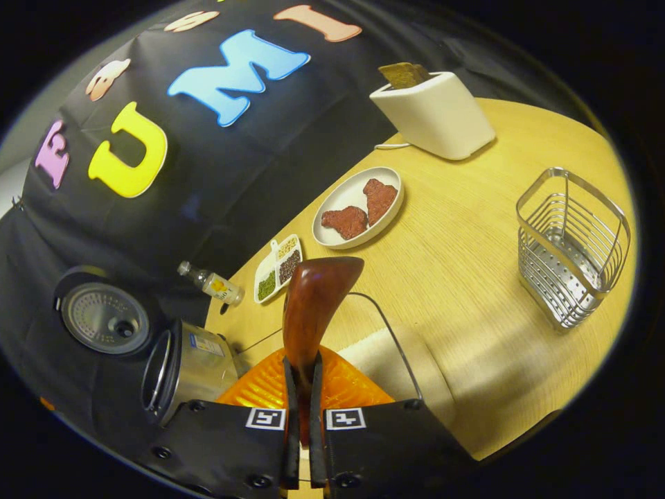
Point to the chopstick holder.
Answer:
(573, 249)

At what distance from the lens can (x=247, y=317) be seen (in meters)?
0.483

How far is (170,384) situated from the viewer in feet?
0.586

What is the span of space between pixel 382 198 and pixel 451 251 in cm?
18.9

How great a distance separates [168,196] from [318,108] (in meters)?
0.544

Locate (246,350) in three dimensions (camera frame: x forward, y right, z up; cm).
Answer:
(39.5, -17.6, -24.2)

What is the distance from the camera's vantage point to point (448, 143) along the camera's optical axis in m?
0.292

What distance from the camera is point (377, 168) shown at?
1.465ft

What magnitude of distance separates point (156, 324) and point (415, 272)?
0.467 m

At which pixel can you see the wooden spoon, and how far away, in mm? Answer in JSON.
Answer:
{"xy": [313, 305], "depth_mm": 88}

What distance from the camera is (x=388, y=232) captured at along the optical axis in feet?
1.162

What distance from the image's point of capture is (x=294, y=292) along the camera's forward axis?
87mm

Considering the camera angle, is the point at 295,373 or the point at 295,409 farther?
the point at 295,373

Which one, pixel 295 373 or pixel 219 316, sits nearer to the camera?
pixel 295 373

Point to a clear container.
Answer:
[218,287]

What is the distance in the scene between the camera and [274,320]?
15.85 inches

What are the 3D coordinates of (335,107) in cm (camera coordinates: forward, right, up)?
(51.1, 2.5, 45.9)

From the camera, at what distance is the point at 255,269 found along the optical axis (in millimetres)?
630

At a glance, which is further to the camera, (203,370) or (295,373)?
(203,370)

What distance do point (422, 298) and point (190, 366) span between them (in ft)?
1.072
